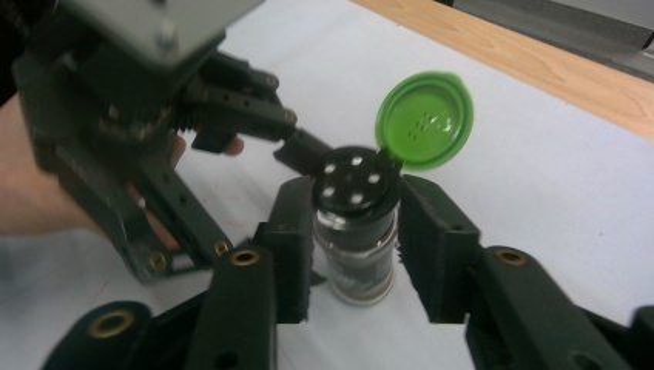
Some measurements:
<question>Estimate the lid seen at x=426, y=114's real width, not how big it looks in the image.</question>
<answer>37 mm</answer>
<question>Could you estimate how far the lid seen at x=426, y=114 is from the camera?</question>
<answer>133 mm</answer>
